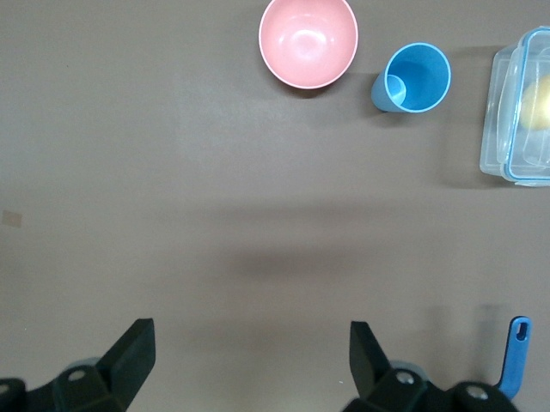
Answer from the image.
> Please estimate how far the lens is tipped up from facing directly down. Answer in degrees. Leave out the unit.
9
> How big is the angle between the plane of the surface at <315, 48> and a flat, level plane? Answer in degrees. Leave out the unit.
8
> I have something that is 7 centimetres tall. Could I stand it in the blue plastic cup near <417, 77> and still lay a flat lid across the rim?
yes
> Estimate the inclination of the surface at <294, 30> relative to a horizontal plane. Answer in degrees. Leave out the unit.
18
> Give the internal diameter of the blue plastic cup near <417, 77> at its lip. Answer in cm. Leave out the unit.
8
